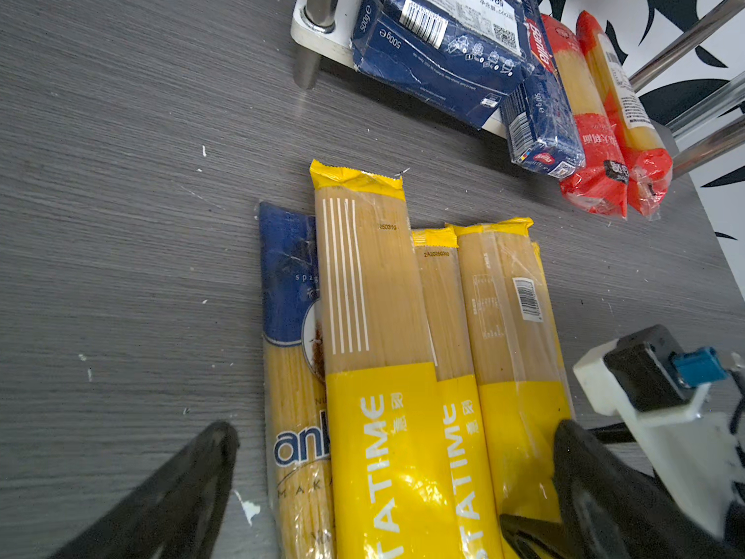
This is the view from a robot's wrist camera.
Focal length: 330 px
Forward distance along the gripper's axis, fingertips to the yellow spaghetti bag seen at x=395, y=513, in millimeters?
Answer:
approx. 46 mm
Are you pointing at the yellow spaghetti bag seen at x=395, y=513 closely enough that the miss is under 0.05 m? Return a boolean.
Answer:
false
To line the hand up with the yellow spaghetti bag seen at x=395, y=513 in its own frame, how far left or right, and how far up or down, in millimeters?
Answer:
right: 5 mm; down: 123 mm
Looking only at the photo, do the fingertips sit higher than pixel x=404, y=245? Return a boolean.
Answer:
false
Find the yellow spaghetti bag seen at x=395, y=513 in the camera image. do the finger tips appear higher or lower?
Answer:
higher
